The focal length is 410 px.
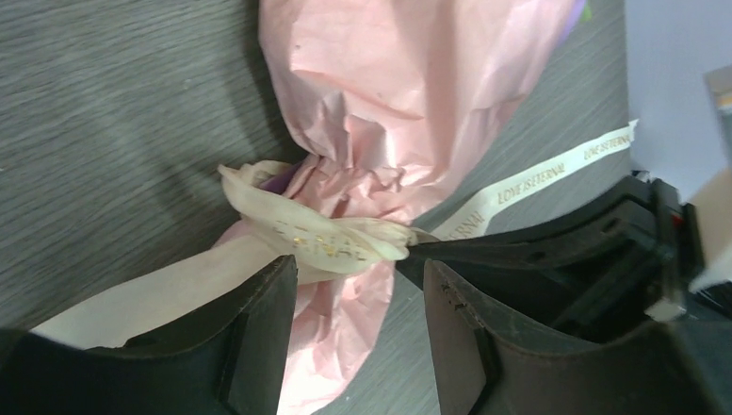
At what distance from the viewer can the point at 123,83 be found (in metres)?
0.159

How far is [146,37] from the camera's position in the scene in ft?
0.532

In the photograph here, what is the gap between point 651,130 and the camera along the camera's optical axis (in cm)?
50.8

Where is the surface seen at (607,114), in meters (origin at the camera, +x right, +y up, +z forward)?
(0.268, 0.103, 0.452)

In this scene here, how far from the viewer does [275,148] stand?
204 mm

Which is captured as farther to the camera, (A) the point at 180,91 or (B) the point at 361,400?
(B) the point at 361,400

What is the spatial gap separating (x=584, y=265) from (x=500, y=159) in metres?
0.184

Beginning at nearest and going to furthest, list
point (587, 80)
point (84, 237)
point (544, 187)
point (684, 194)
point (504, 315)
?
point (504, 315) < point (84, 237) < point (544, 187) < point (587, 80) < point (684, 194)

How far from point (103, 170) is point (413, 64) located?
0.130 m

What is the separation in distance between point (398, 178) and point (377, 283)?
5.9 cm

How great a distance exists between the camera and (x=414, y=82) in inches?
6.52

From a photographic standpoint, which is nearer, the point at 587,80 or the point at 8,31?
the point at 8,31

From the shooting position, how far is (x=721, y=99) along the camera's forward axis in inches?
4.88

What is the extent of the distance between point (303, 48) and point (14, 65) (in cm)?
9.9

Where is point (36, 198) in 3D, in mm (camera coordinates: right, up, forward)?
(-120, 3, 146)

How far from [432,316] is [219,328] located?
6.9cm

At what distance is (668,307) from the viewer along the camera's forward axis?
5.09 inches

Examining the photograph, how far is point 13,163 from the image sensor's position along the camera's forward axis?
0.141 metres

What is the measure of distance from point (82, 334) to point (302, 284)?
8.4cm

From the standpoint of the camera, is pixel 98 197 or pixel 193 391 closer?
pixel 193 391

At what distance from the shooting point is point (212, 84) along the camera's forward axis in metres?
0.181

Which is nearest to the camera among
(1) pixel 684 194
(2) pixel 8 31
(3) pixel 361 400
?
(2) pixel 8 31

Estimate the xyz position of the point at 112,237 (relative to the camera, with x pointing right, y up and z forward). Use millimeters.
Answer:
(-103, -12, 163)
